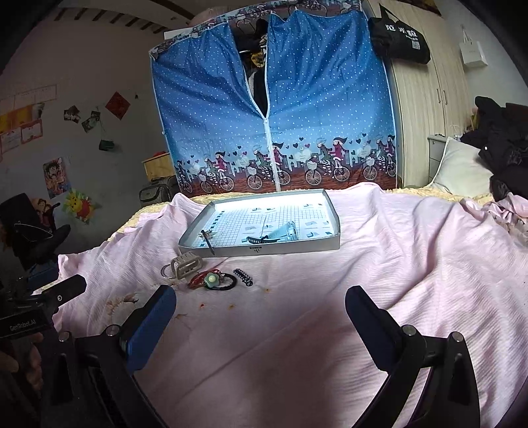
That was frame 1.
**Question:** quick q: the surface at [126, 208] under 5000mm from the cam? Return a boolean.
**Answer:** True

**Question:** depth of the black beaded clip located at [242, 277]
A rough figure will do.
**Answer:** 345mm

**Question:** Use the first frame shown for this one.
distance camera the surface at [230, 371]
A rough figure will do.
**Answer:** 177mm

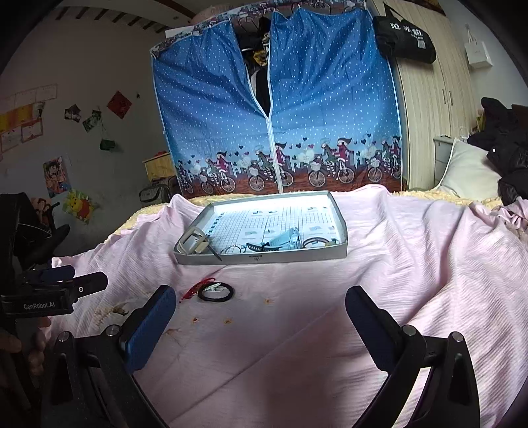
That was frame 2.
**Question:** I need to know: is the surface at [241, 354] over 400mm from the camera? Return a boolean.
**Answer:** False

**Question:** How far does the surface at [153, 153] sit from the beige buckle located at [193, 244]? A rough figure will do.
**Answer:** 2573mm

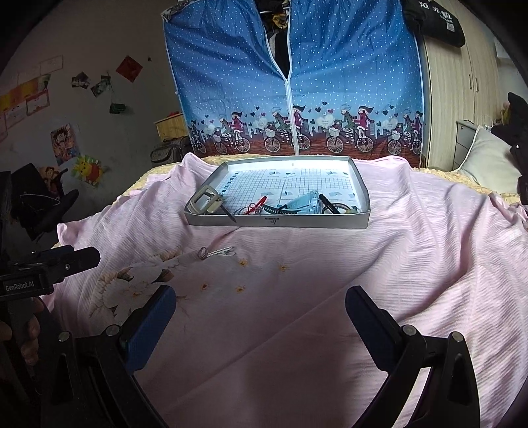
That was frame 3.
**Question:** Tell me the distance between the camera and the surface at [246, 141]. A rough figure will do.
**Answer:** 1175mm

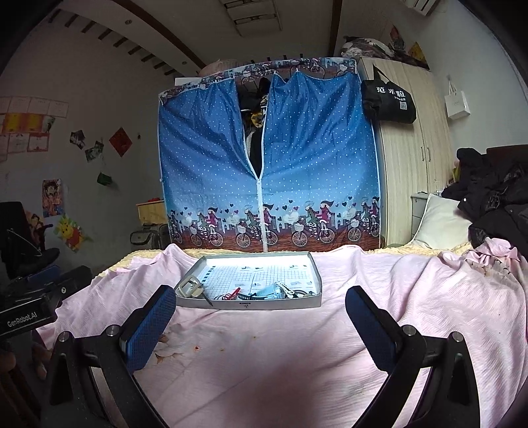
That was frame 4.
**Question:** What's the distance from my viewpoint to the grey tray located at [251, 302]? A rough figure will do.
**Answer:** 405mm

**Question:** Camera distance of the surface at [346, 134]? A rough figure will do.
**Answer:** 1062mm

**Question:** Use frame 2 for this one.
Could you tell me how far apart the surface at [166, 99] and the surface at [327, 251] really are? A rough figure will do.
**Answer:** 1460mm

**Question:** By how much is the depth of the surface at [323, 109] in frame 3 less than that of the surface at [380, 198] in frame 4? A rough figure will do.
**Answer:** 268mm

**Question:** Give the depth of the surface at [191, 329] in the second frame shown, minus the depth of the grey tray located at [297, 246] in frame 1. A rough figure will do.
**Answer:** -155mm

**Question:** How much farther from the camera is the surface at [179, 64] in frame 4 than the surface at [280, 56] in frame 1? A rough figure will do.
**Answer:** 1627mm

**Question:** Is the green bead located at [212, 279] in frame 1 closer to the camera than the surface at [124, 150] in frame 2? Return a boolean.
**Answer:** True

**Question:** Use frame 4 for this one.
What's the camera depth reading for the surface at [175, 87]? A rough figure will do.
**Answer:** 1232mm

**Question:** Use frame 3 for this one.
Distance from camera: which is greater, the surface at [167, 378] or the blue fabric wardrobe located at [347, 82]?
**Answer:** The blue fabric wardrobe located at [347, 82]

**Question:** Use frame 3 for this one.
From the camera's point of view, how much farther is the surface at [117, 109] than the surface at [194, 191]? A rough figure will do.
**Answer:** 1069mm

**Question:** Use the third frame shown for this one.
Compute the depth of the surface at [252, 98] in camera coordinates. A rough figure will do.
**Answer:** 982mm

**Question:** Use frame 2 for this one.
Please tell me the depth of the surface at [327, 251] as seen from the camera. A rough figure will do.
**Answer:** 332mm

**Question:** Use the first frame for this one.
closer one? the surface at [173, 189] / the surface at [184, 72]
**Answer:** The surface at [184, 72]

